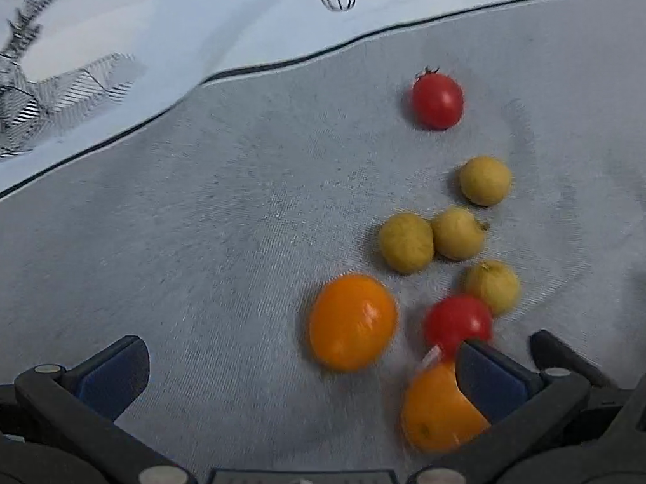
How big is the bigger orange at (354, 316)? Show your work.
True size ≈ 3.9 cm
Endpoints: (329, 367), (373, 279)
Size in pixels = √((373 - 329)² + (367 - 279)²) = 98 px
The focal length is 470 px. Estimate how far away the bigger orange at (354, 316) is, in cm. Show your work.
Depth = focal length × true size / size in pixels = 470 × 3.9 / 98 = 18.7 cm
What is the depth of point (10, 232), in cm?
22.6
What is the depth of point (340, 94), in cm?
26.9
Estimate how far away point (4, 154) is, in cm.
25.5
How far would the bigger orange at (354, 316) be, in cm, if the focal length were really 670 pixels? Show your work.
Depth = focal length × true size / size in pixels = 670 × 3.9 / 98 = 26.7 cm
